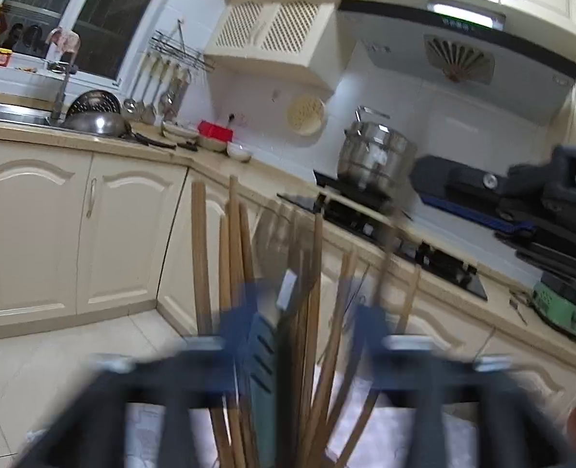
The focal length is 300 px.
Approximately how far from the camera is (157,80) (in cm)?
135.3

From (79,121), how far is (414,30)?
1253 millimetres

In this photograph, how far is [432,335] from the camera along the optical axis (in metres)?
0.711

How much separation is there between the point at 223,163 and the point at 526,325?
1342mm

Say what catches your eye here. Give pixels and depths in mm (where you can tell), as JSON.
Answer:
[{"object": "teal slotted handle", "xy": [262, 352]}, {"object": "spork", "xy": [283, 241]}, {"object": "range hood", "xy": [461, 34], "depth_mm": 658}]

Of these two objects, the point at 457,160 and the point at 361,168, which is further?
the point at 457,160

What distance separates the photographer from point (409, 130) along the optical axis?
1.239 m

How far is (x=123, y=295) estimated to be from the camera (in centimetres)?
115.5

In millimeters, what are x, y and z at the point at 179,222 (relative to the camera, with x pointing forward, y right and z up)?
(1193, -457, 42)

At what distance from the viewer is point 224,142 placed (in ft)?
5.374

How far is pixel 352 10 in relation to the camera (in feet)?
2.720

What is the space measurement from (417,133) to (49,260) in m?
1.594

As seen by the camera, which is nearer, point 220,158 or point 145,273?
point 145,273

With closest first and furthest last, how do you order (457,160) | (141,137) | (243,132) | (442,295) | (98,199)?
(442,295) < (98,199) < (141,137) < (457,160) < (243,132)

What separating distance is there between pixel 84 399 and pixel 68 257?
1.079m

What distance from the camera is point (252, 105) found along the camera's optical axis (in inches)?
65.83

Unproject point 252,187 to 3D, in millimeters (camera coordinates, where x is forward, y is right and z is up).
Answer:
(1022, -126, 162)

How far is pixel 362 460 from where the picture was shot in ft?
0.781
